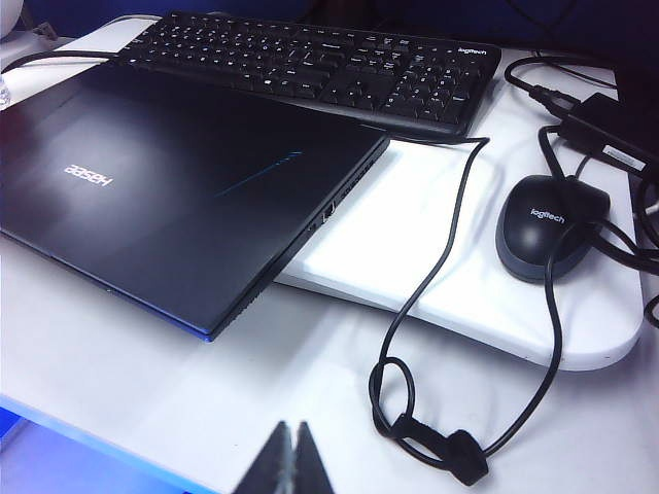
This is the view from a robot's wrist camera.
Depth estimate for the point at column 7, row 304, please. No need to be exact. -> 373 mm
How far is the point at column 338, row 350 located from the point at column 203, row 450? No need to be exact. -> 105 mm
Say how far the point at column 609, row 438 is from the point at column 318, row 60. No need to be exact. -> 427 mm
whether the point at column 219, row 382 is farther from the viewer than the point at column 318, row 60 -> No
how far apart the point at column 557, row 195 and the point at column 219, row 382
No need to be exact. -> 254 mm
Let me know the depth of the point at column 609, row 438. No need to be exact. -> 273 mm
